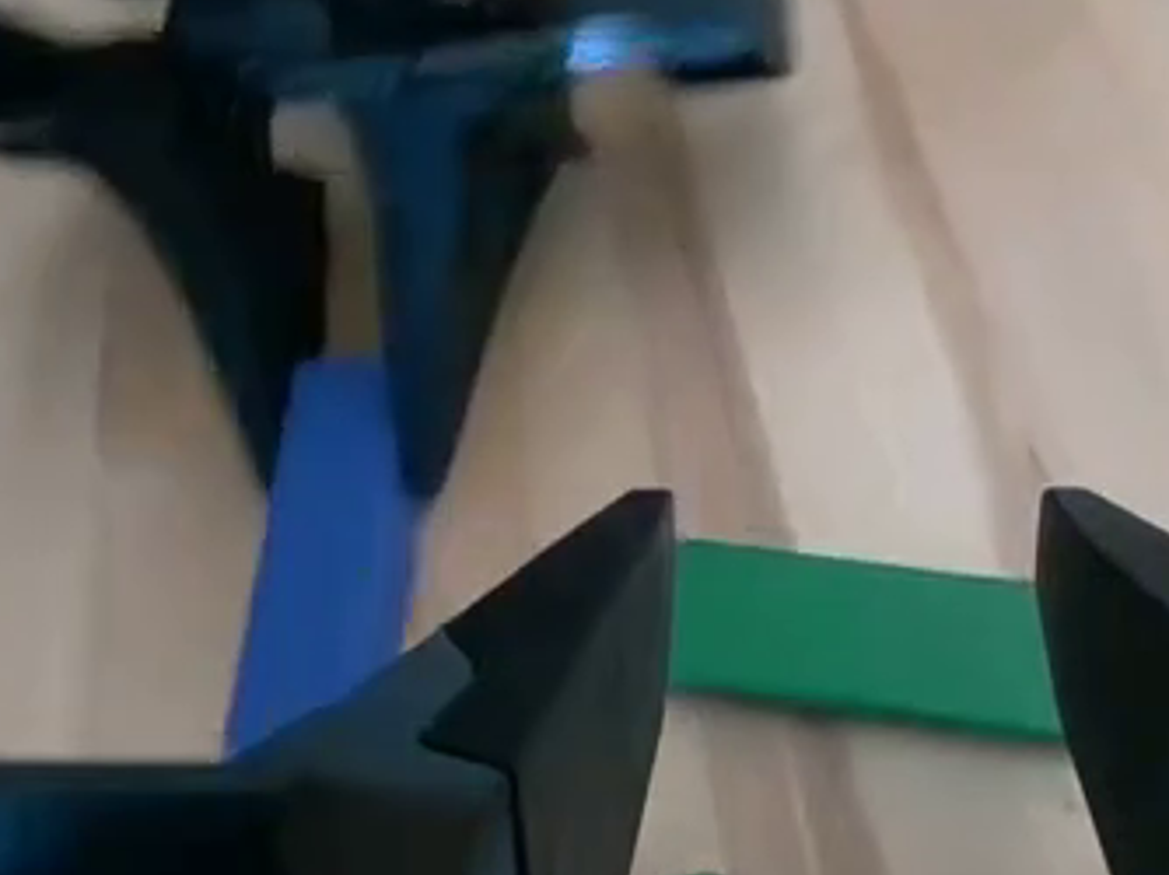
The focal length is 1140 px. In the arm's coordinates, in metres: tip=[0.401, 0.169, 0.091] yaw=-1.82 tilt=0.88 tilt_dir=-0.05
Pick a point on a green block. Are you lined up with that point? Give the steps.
Green block: pixel (866, 645)
Spot straight below the gripper: (935, 687)
Offset right in the image ≈ -0.011 m
Offset up in the image ≈ 0.007 m
Image right, in the arm's axes = (cos(yaw), sin(yaw)) = (cos(-1.82), sin(-1.82)) = (-0.247, -0.969)
Image up, in the arm's axes = (-sin(yaw), cos(yaw)) = (0.969, -0.247)
Move = offset right · image right + offset up · image up = -0.011 · (-0.247, -0.969) + 0.007 · (0.969, -0.247) = (0.009, 0.009) m
Target = tip + move = (0.401, 0.169) + (0.009, 0.009) = (0.410, 0.178) m
Length of the move = √(0.009² + 0.009²) = 0.013 m
Lined up (within 0.02 m)? 0.013 < 0.02, so yes
